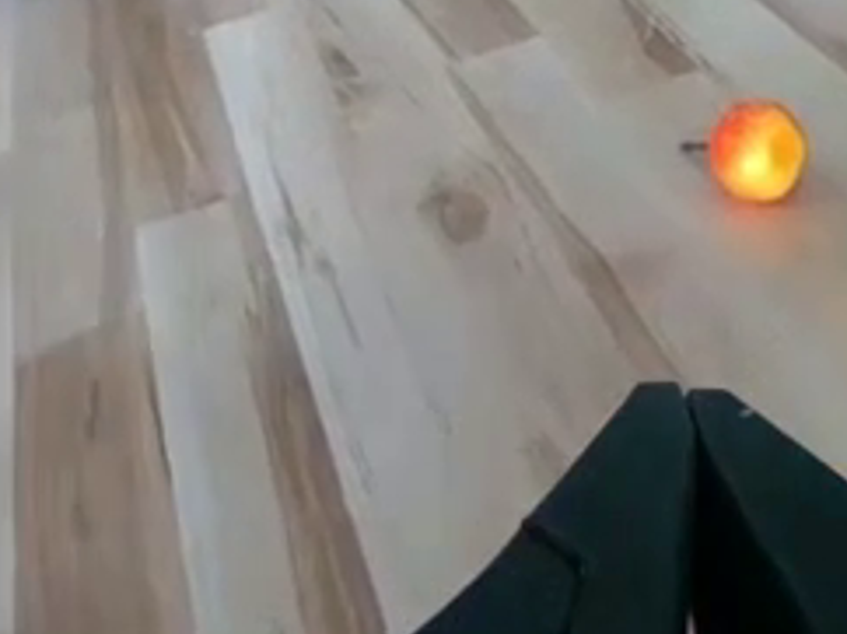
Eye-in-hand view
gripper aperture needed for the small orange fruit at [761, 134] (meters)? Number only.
0.032

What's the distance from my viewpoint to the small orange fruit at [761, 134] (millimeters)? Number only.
364

